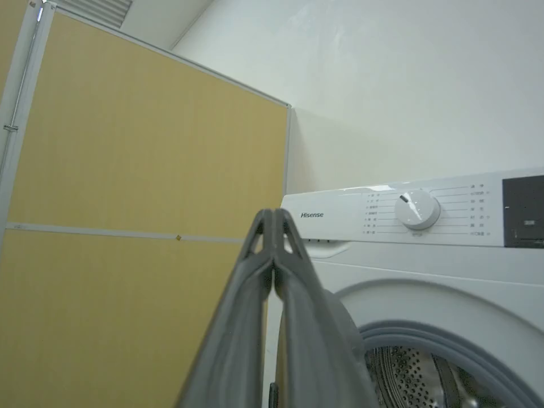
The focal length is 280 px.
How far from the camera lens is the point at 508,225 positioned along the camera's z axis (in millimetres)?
329

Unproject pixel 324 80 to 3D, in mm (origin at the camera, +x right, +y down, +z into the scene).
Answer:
(215, -509, 1135)

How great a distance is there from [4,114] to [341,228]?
864 millimetres

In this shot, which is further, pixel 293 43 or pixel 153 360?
pixel 293 43

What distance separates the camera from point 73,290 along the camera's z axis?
0.782m

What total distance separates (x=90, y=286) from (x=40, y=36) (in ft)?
2.348

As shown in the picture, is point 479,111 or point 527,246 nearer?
point 527,246

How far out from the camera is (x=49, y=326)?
741 millimetres

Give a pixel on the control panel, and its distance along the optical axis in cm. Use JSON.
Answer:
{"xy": [417, 209], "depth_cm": 40.4}

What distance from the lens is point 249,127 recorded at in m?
1.188

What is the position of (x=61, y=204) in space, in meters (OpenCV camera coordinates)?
(-0.593, 0.002, 0.763)

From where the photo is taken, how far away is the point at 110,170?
848 millimetres

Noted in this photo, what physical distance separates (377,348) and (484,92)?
2.321 ft

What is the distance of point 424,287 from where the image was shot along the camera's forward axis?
385 millimetres

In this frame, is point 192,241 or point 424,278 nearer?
point 424,278

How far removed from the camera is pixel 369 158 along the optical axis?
950 millimetres

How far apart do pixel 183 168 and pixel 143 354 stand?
647 mm

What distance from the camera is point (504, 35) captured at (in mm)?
675
